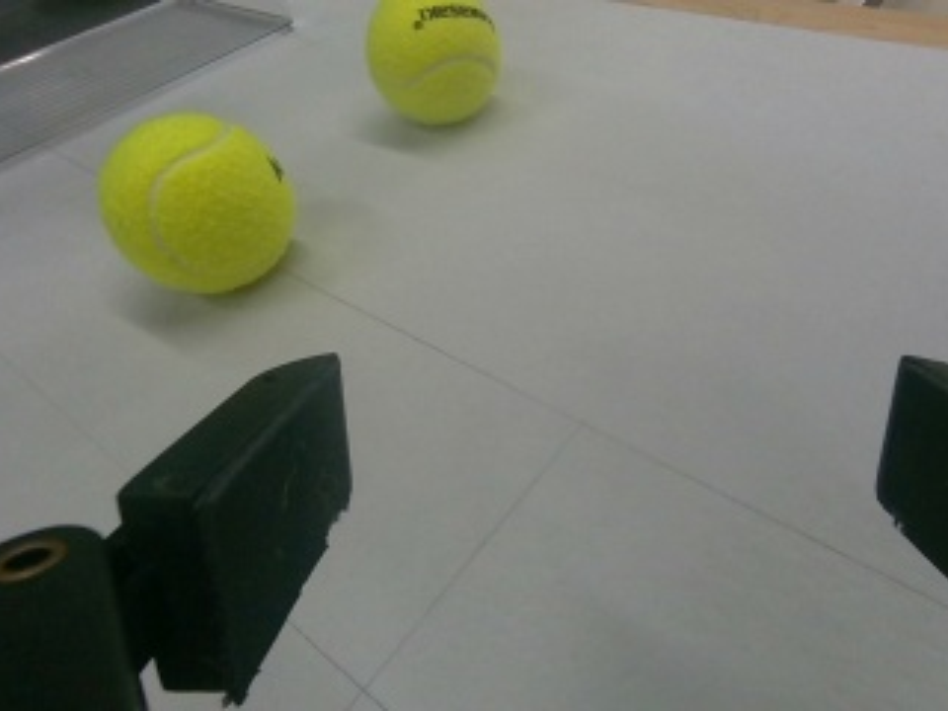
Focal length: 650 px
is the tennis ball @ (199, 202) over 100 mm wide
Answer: nope
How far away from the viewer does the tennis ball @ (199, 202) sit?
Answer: approximately 22.2 cm
